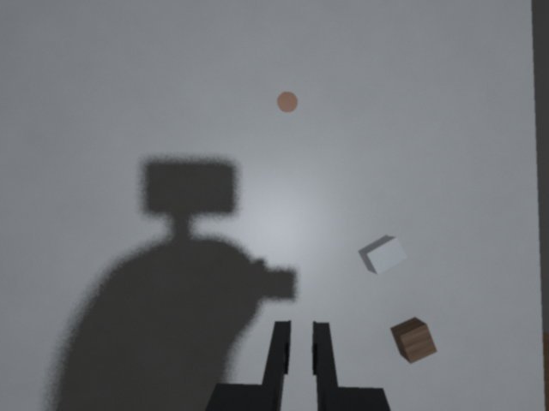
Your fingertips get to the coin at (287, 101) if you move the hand 1.6 centimetres to the left, 12.5 centimetres up and 25.2 centimetres forward.
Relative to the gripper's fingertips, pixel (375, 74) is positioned 6.9 centimetres to the right, 15.4 centimetres up and 26.9 centimetres forward.
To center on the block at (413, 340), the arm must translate right.
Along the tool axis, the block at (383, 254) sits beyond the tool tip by 21.5 centimetres.
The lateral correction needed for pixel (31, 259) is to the left.
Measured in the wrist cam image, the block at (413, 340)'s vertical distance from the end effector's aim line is 9.3 centimetres down.
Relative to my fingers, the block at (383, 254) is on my right.
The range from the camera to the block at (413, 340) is 38.0 centimetres.
